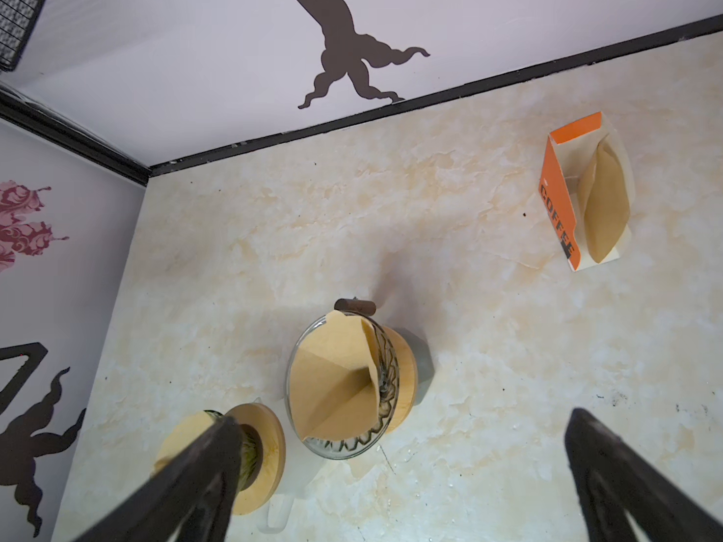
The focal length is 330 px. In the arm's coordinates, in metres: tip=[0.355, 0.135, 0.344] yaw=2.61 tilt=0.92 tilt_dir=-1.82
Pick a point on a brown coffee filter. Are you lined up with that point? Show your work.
Brown coffee filter: pixel (333, 379)
Where the gripper would land if it went straight down: (499, 399)
Offset right in the picture ≈ -0.143 m
Offset up in the picture ≈ 0.019 m
Picture right, in the arm's axes = (cos(yaw), sin(yaw)) = (cos(2.61), sin(2.61)) = (-0.862, 0.507)
Picture up, in the arm's axes = (-sin(yaw), cos(yaw)) = (-0.507, -0.862)
Move = offset right * picture right + offset up * picture up = -0.143 * (-0.862, 0.507) + 0.019 * (-0.507, -0.862) = (0.114, -0.089) m
New position = tip + move = (0.355, 0.135) + (0.114, -0.089) = (0.469, 0.046) m
Length of the move = sqrt(0.114^2 + (-0.089)^2) = 0.145 m
Lined up (within 0.02 m)? 0.145 >= 0.02, so no
